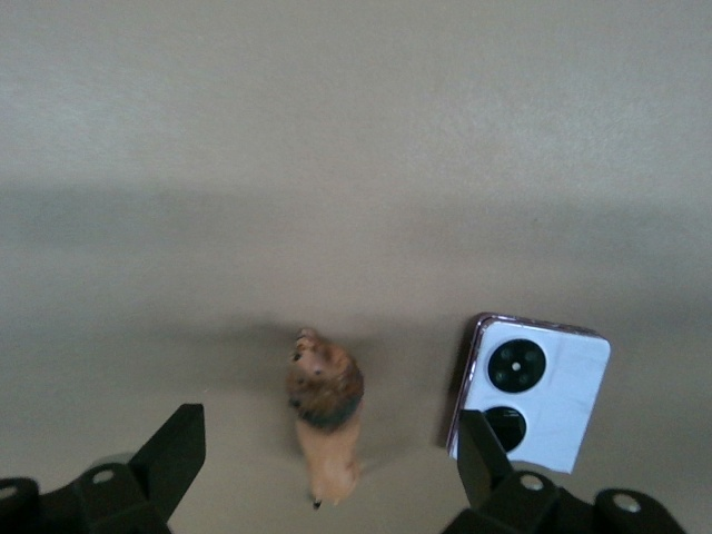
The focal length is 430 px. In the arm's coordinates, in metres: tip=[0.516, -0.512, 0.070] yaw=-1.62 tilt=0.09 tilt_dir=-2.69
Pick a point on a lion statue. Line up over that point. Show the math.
Lion statue: at (326, 413)
Spot straight below the gripper: (333, 410)
Gap right in the image: about -0.003 m
Gap up in the image: about -0.001 m
Image right, in the arm's axes = (cos(yaw), sin(yaw)) = (cos(-1.62), sin(-1.62)) = (-0.049, -0.999)
Image up, in the arm's axes = (-sin(yaw), cos(yaw)) = (0.999, -0.049)
Move = gap right * image right + gap up * image up = -0.003 * (-0.049, -0.999) + (-0.001) * (0.999, -0.049) = (-0.001, 0.003) m
Goal = tip + move = (0.516, -0.512) + (-0.001, 0.003) = (0.515, -0.509) m
Distance to move = sqrt((-0.001)^2 + 0.003^2) = 0.003 m
Lined up already (within 0.02 m)? 0.003 < 0.02, so yes
